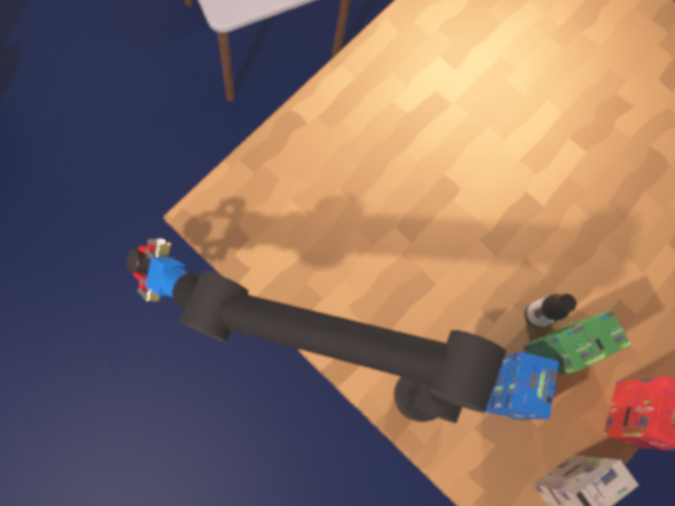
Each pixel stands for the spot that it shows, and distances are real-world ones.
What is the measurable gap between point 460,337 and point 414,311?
45.7 cm

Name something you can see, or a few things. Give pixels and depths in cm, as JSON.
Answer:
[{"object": "box", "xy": [524, 387], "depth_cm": 110.6}]

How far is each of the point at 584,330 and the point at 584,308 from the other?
183 millimetres

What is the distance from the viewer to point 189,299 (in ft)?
3.085

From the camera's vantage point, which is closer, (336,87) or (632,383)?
(632,383)

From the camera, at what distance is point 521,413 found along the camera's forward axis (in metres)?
1.108

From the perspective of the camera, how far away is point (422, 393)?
1048 mm

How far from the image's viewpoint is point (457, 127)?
4.480 feet

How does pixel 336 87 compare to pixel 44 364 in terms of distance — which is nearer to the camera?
pixel 336 87

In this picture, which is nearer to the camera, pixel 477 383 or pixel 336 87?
pixel 477 383

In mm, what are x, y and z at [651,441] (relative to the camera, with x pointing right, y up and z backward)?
(483, -289, -1136)

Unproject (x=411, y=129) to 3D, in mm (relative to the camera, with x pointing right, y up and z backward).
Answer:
(139, 234, -1357)

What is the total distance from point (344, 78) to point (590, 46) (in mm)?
491

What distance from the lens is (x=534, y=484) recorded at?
122.1 centimetres

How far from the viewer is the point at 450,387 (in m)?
0.799

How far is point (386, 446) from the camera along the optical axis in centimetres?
212.9

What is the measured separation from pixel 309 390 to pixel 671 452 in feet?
3.584

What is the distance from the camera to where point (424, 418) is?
120.1 cm
